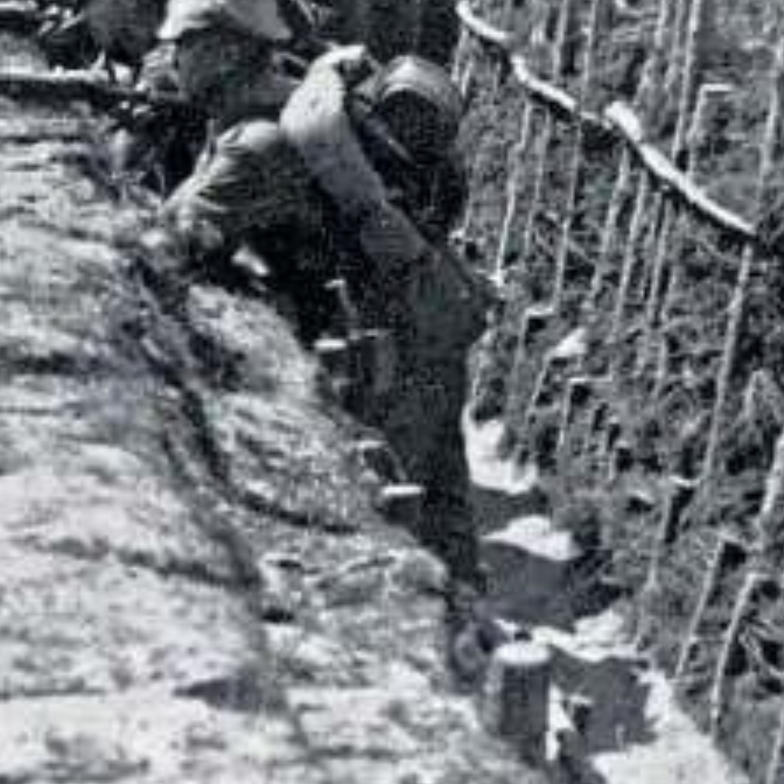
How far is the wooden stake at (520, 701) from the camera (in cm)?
485.2
